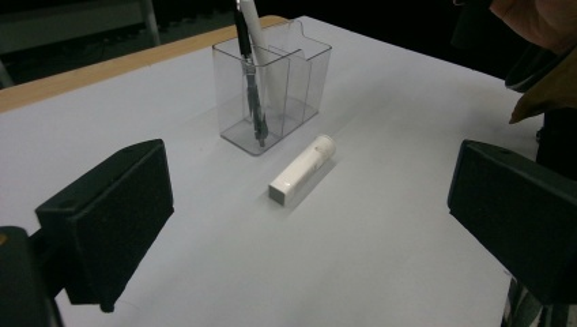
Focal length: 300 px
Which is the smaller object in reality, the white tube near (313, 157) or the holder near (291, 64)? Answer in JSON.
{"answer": "white tube"}
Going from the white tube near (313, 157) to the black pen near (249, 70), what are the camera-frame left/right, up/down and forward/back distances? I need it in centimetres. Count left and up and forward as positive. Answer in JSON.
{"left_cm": 6, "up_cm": 7, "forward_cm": -4}
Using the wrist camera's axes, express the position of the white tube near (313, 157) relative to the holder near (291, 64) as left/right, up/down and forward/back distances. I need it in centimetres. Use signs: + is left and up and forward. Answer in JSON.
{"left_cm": -2, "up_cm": -9, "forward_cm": 1}
